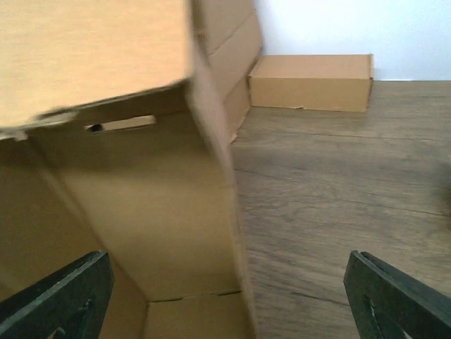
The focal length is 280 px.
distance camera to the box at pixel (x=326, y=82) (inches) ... 16.0
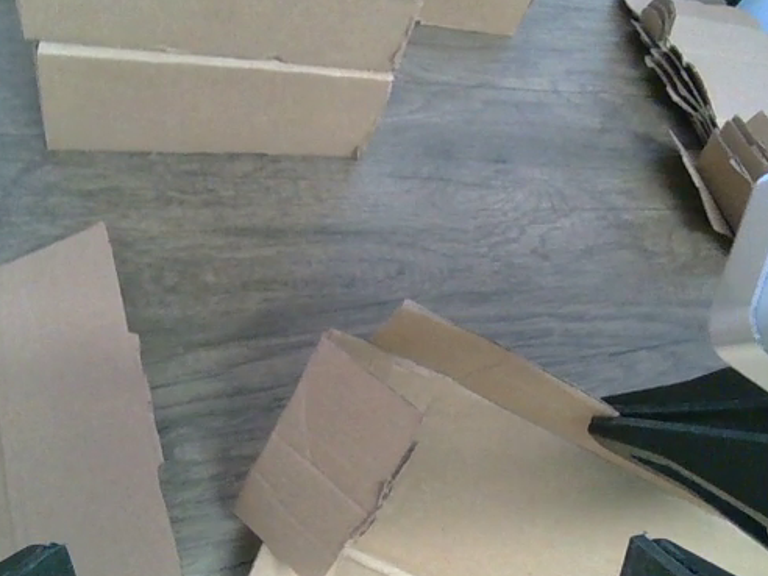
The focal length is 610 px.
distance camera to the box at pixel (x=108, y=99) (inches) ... 11.7
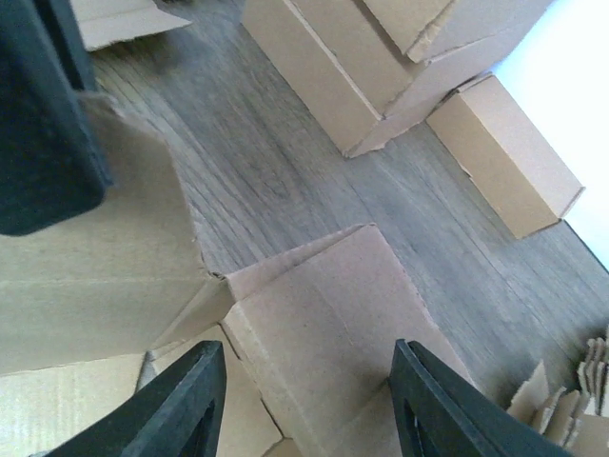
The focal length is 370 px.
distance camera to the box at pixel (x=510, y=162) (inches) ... 15.8
